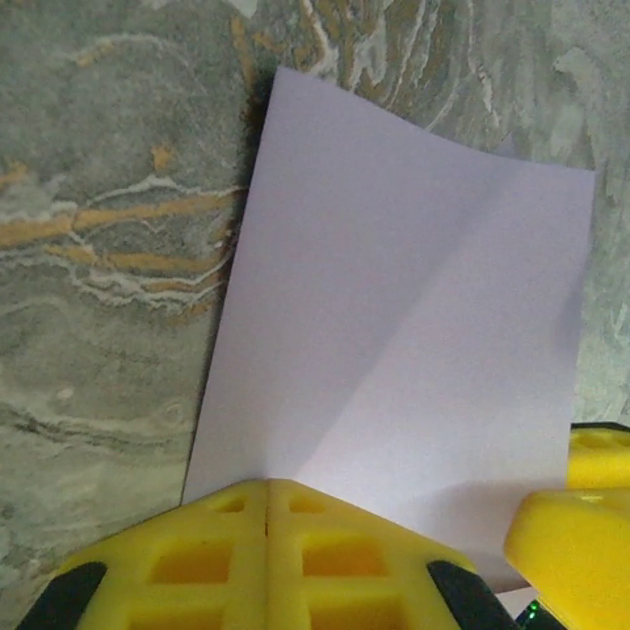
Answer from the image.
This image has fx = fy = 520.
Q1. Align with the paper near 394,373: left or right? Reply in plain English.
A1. Relative to my fingers, the paper near 394,373 is on my right.

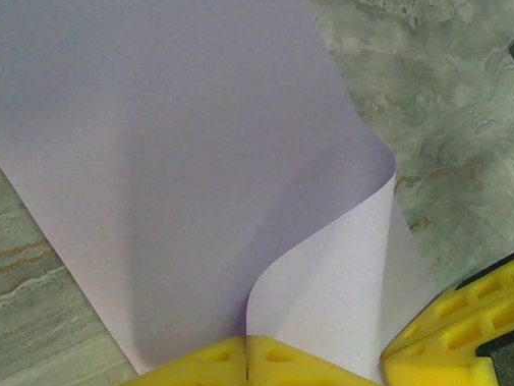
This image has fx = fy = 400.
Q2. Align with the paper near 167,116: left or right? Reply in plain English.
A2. Relative to my fingers, the paper near 167,116 is on my left.

